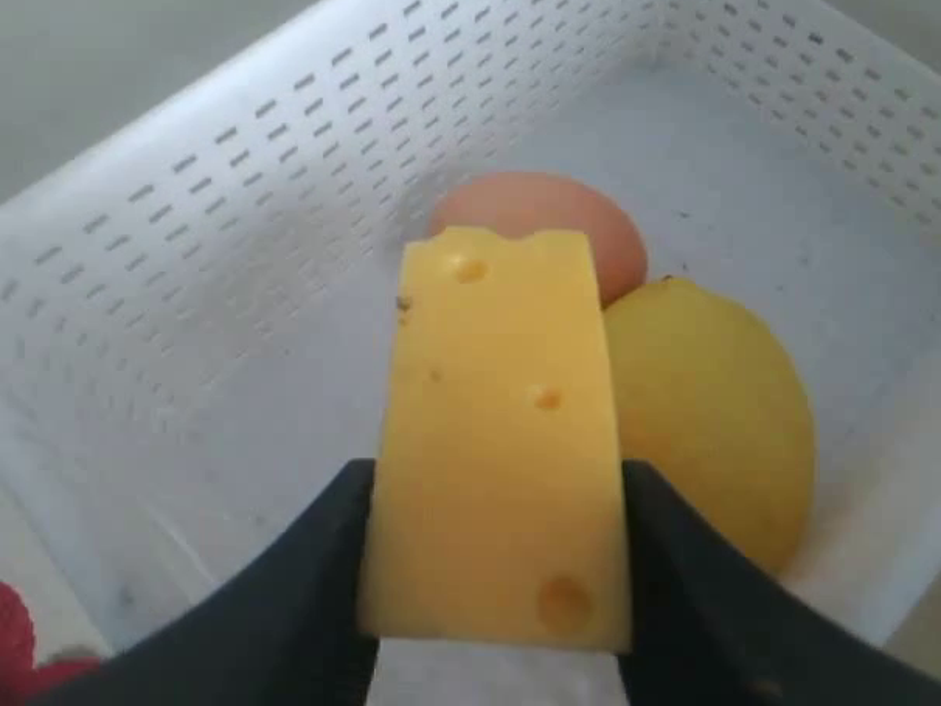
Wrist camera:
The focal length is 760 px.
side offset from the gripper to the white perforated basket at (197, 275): Left 0.07 m.
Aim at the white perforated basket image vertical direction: Up.
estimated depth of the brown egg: 0.19 m.
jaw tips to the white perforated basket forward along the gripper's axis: 0.07 m.
